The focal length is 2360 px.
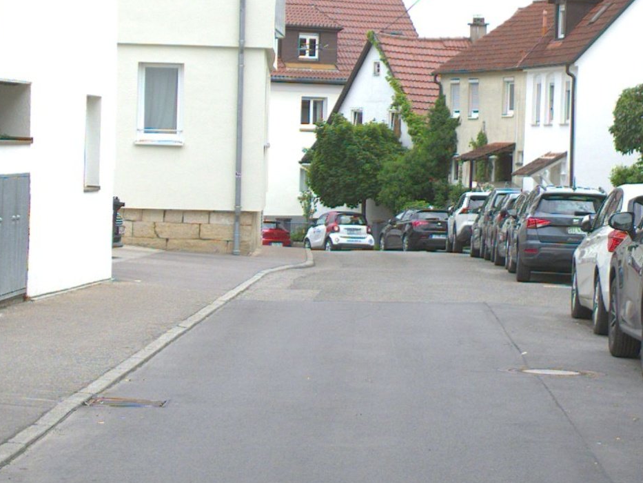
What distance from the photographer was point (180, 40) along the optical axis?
43.0 m

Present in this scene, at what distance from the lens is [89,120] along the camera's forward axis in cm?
2696

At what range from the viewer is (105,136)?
2797cm

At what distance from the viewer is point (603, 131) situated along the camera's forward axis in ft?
238

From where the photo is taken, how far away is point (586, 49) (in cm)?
7438

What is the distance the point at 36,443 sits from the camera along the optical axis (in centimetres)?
1306

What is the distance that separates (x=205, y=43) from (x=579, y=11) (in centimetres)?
3554

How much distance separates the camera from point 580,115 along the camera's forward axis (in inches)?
2931

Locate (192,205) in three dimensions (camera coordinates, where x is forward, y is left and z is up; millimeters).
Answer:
(43196, 2353, 656)

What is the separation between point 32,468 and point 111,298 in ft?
46.0

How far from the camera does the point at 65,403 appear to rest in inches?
599

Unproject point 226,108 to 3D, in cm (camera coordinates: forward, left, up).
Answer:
(4314, 174, 241)

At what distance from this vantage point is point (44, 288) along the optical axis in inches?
968

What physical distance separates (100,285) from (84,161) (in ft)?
6.57

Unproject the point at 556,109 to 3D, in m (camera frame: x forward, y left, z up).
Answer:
(77.63, -7.73, 4.31)
